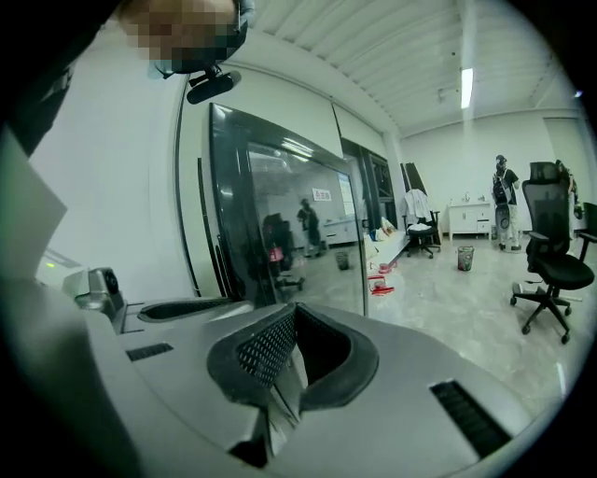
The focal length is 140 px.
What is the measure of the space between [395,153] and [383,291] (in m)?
3.13

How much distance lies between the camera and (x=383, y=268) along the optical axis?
0.89 metres

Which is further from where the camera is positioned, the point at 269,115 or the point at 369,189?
the point at 369,189

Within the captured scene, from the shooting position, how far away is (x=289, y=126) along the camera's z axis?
1.12 meters

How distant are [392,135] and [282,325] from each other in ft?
12.55

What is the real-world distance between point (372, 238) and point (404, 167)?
187.8 cm

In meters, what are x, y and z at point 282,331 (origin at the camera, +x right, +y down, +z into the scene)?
(-0.011, 0.064, 0.083)

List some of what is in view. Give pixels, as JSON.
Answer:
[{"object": "standing person", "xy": [504, 201]}, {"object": "office chair", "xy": [550, 253]}, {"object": "fridge door", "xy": [281, 225]}]

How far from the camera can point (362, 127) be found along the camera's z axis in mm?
1979

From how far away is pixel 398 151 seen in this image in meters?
2.47

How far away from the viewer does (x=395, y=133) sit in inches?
99.42

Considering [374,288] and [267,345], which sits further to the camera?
[374,288]

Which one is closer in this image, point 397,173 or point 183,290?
point 183,290

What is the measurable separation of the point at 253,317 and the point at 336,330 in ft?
0.17

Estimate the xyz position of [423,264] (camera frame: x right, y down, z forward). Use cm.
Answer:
(185.7, 42.2, 168.3)

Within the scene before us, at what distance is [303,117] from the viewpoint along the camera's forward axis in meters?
1.22

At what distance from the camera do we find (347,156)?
203.3 centimetres

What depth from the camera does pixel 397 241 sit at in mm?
2006
